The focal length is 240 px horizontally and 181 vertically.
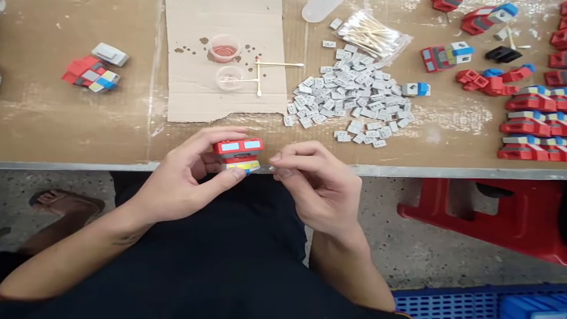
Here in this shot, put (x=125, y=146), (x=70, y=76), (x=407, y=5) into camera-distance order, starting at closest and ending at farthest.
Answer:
(x=70, y=76), (x=125, y=146), (x=407, y=5)

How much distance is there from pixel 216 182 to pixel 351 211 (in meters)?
0.127

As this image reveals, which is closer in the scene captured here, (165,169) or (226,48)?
(165,169)

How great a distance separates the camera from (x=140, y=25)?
0.240 meters

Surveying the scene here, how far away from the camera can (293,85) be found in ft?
1.044

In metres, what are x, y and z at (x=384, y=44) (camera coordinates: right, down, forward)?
(0.141, -0.210, 0.334)

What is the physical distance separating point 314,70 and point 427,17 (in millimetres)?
216

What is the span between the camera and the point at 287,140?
0.336 metres

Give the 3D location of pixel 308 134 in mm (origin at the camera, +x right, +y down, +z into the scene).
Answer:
(33, -47, 344)

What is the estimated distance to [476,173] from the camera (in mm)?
459

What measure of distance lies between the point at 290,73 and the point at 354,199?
8.39 inches

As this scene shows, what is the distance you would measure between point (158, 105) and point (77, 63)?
0.106 metres

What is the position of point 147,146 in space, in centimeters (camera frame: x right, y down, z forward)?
(-17.3, -1.8, 28.4)

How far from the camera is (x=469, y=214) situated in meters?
1.592

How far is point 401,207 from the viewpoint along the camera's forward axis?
136.0 centimetres

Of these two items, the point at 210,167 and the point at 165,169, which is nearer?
the point at 165,169

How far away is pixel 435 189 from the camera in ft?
4.036

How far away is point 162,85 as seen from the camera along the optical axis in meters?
0.267

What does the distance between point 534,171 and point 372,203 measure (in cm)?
85.7

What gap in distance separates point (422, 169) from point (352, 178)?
9.23 inches

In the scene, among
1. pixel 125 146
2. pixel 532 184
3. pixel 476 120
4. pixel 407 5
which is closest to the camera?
pixel 125 146

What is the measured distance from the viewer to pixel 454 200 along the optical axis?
1501mm

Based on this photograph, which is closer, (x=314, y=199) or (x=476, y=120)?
(x=314, y=199)
